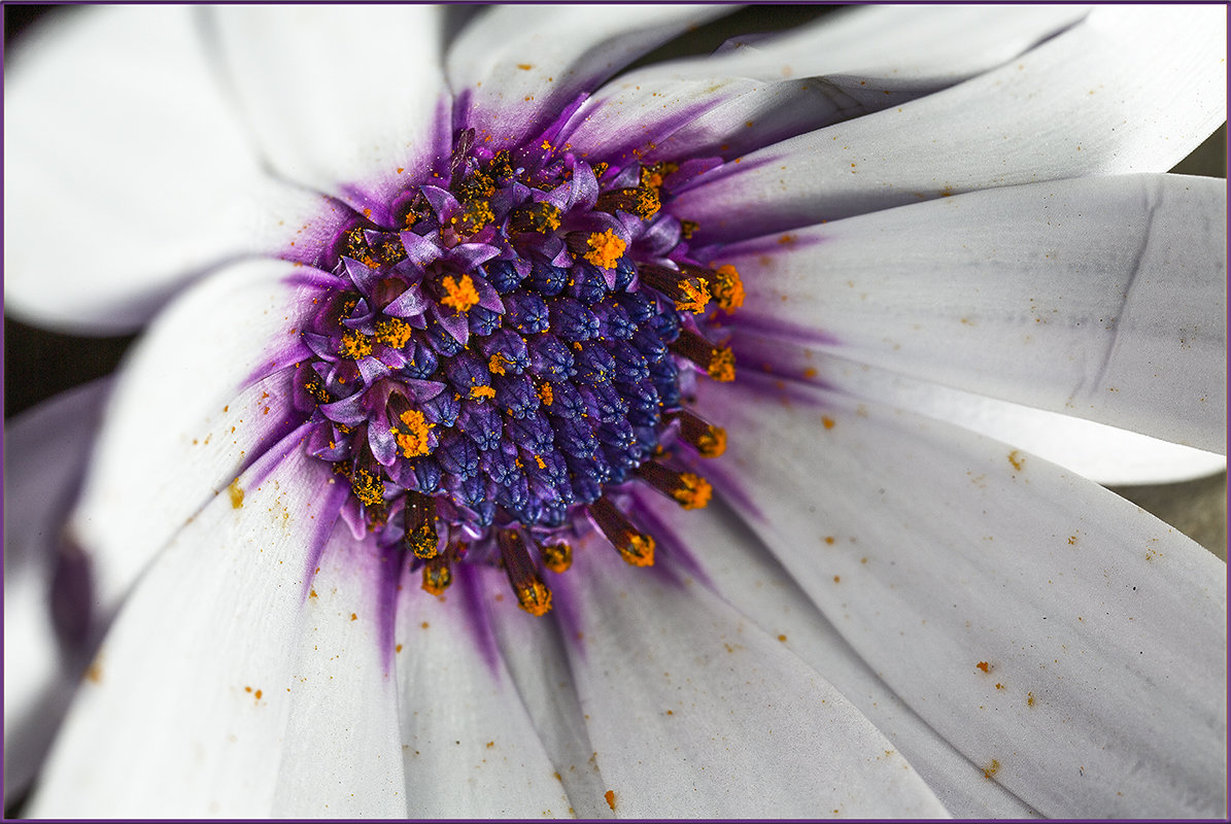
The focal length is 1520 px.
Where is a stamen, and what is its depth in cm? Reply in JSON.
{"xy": [523, 573], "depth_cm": 4.5}
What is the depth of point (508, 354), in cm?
4.1
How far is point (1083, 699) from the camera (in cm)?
4.1
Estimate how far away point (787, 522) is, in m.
0.05
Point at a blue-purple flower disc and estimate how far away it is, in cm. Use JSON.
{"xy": [513, 359], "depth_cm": 4.1}
